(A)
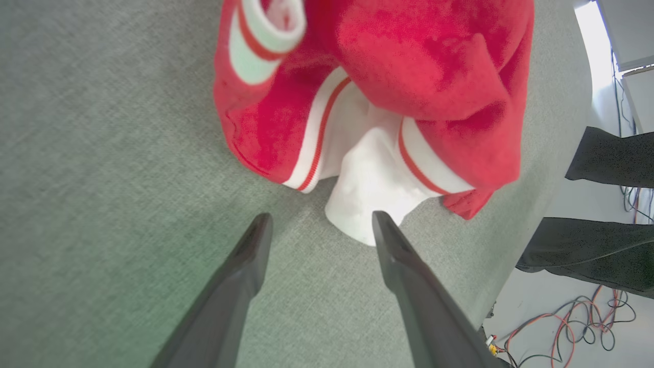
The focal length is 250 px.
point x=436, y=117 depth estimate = 0.096 m
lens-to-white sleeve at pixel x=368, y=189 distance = 0.124 m
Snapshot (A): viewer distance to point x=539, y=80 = 0.270 m
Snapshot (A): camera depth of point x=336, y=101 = 0.131 m
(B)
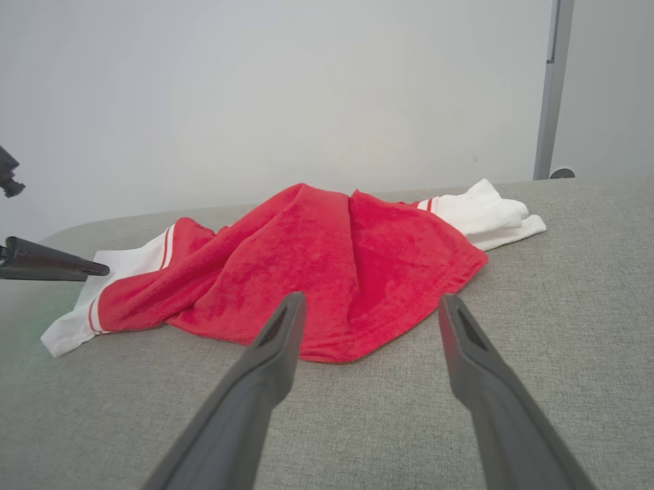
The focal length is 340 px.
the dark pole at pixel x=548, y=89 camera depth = 0.492 m
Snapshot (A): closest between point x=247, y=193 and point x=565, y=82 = point x=247, y=193
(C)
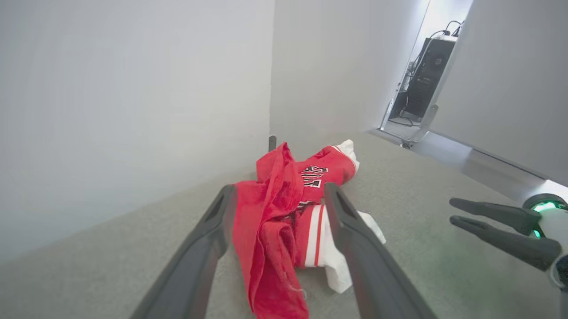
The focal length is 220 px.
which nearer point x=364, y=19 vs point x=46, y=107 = point x=46, y=107
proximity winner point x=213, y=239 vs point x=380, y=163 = point x=213, y=239
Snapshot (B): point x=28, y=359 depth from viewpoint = 0.340 m
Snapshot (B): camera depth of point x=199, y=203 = 0.772 m
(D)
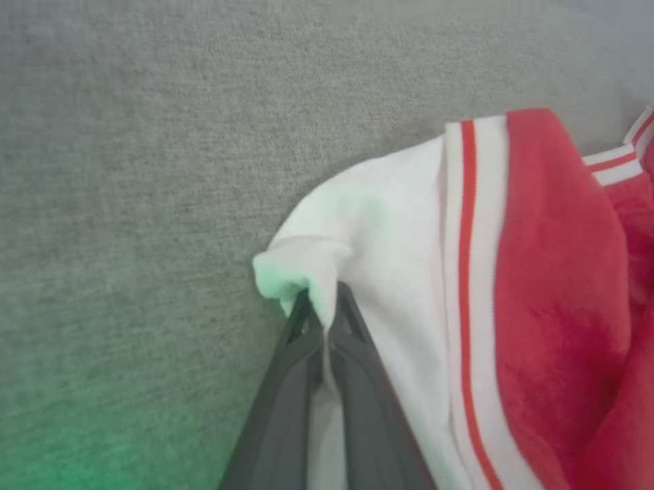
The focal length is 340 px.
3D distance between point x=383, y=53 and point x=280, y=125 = 0.063 m
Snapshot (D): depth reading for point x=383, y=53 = 0.140 m
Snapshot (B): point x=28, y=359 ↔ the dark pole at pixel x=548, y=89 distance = 0.743 m
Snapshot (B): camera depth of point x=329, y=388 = 0.225 m
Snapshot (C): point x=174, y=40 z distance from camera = 0.398 m
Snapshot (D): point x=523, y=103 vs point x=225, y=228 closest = point x=225, y=228
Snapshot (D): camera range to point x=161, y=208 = 0.095 m
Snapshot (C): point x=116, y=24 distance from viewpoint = 0.336 m
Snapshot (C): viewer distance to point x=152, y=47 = 0.380 m
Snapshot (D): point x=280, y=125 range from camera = 0.114 m
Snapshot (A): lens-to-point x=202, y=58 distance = 0.130 m
